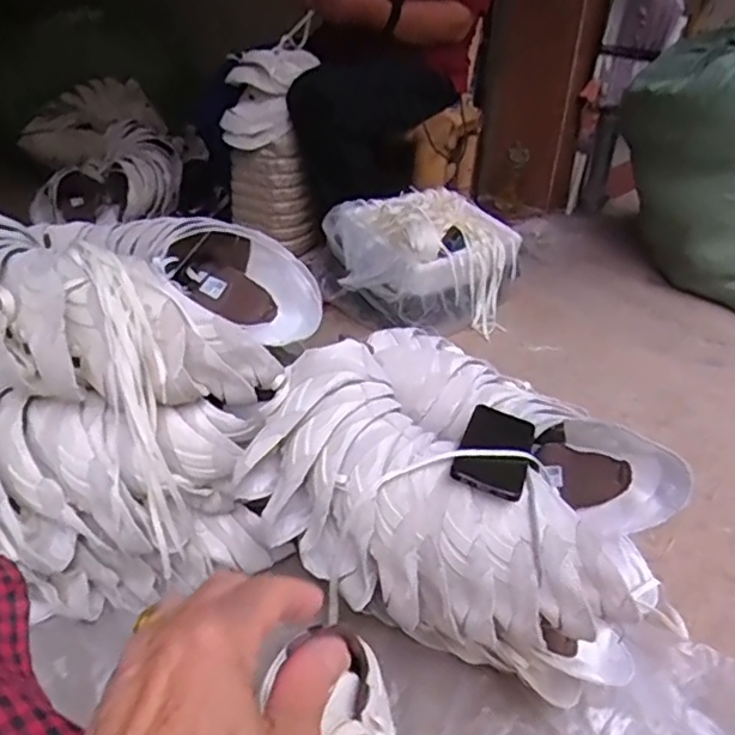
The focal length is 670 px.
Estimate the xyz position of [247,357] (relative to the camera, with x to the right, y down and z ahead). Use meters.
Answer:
(-0.136, -0.012, 0.761)

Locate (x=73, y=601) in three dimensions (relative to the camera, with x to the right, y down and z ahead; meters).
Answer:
(-0.326, 0.260, 0.745)

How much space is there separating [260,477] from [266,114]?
34.71 inches

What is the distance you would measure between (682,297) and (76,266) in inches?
58.24

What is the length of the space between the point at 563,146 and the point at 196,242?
4.419ft

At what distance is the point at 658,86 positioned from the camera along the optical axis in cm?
143.2

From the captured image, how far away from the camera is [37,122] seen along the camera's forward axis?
1.99 m

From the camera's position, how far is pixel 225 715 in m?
0.20

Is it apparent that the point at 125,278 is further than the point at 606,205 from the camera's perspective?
No

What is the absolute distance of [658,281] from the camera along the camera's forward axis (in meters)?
1.71

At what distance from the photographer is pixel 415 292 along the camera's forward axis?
1.25 meters

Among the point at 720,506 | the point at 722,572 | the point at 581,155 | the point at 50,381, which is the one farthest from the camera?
the point at 581,155

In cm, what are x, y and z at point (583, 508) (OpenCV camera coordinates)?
(26.5, 17.2, 82.2)

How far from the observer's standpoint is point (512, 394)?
85.8 cm

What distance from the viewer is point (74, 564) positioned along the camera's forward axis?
0.75 meters

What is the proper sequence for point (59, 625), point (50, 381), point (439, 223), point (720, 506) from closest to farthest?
point (50, 381)
point (59, 625)
point (720, 506)
point (439, 223)

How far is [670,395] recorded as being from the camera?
4.349 feet

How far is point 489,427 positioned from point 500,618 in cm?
21.2

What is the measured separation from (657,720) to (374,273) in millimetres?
829

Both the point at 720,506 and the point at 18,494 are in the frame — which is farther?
the point at 720,506

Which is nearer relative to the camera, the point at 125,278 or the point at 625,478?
the point at 125,278

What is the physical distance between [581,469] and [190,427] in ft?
1.52

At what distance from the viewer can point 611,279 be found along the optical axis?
5.533 feet
